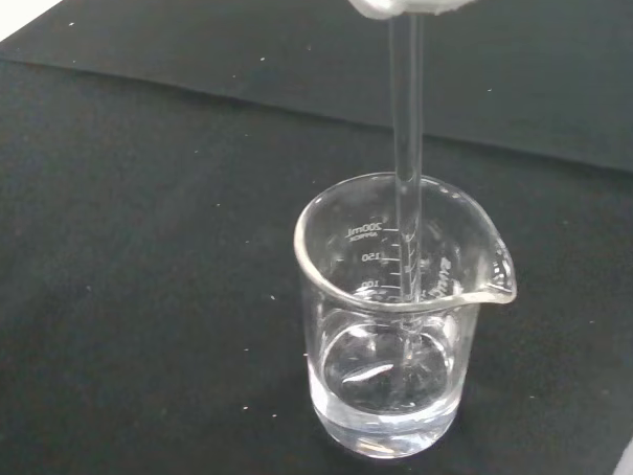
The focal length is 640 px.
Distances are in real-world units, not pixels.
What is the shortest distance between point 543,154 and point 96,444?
296 mm

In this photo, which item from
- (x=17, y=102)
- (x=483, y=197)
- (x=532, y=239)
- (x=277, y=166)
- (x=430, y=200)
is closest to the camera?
(x=430, y=200)

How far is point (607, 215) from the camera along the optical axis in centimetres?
35.4

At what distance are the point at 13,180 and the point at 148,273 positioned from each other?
12.8 centimetres

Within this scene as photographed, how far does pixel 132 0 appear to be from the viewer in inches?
22.69

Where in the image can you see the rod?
(406, 181)

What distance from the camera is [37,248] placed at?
1.166ft

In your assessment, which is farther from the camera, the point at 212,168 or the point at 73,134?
the point at 73,134

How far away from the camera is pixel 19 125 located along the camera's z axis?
1.453 feet

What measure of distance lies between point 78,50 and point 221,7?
127 millimetres

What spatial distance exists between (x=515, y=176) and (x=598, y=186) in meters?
0.046

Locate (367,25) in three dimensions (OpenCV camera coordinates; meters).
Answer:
(0.042, -0.173, 0.523)

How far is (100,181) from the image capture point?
1.295 ft

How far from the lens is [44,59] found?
1.662ft

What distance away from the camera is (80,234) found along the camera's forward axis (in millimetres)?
361

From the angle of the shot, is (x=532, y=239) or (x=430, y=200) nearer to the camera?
(x=430, y=200)

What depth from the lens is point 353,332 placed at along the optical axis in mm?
232

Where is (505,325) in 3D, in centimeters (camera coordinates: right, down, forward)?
(8.9, 4.2, 30.4)
